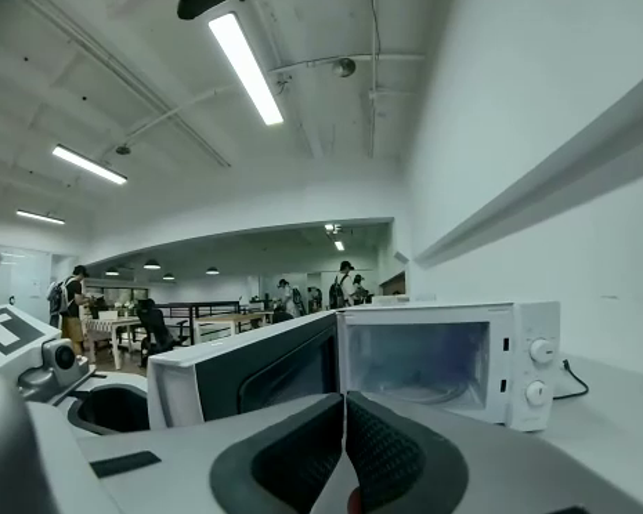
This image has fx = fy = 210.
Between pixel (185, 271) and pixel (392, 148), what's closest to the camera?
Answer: Pixel (392, 148).
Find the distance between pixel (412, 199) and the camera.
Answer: 7.9ft.
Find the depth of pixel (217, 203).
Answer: 11.2ft.
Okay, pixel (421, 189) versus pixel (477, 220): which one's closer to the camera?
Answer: Pixel (477, 220).
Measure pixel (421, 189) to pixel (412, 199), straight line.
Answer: 1.1ft.
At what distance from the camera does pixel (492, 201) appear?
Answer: 2.8ft.
